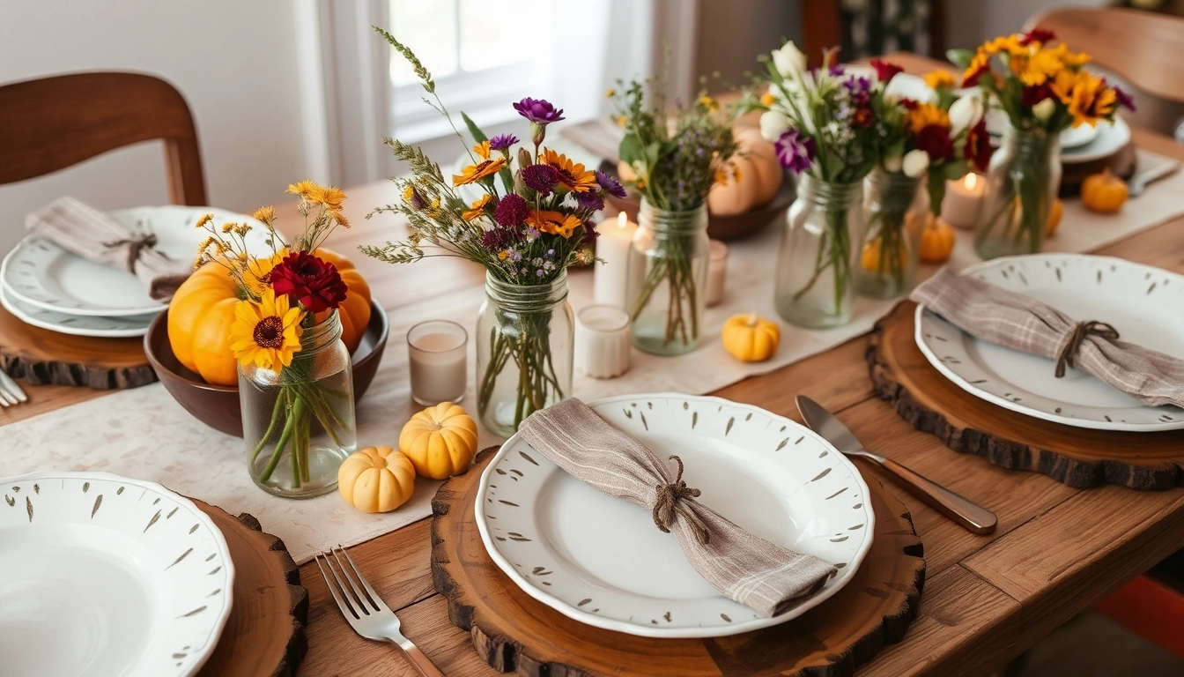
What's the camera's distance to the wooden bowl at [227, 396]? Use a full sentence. From the viewpoint of this photo, the wooden bowl at [227, 396] is 4.1ft away.
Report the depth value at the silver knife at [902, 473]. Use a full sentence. The range from the camera to the silver knife at [902, 473] is 4.2ft.
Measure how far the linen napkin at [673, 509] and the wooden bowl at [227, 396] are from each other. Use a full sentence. In the real scene, the linen napkin at [673, 509] and the wooden bowl at [227, 396] are separated by 1.2ft, point to point.
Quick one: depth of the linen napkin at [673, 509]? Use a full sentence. From where the picture was taken, the linen napkin at [673, 509] is about 3.8ft away.
